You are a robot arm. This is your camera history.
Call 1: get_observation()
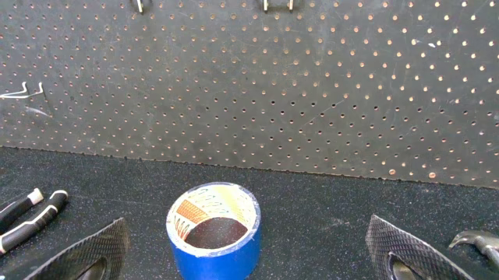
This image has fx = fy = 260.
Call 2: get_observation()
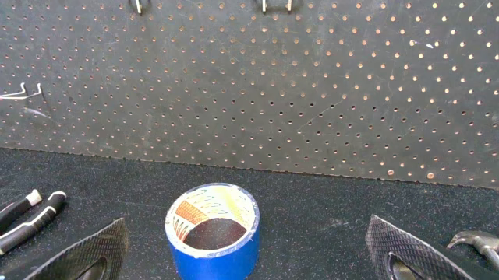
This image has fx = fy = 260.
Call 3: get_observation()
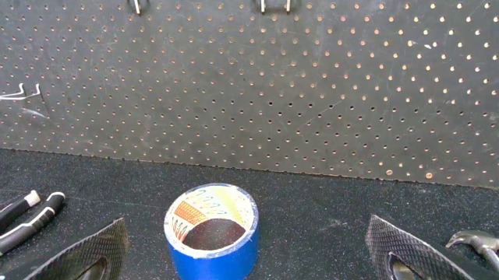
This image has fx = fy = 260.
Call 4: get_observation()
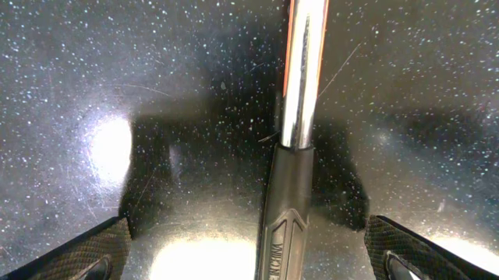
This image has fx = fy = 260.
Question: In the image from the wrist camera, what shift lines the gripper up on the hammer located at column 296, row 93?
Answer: 0.015m right and 0.048m up in the end effector's frame.

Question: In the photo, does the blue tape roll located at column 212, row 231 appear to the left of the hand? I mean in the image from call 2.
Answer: yes

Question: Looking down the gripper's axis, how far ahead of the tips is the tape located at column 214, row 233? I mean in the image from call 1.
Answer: Close to 0.129m.

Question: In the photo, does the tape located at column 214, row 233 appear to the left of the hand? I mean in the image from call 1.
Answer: yes

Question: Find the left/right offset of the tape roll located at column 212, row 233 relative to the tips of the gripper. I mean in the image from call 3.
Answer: Roughly 0.043m left.

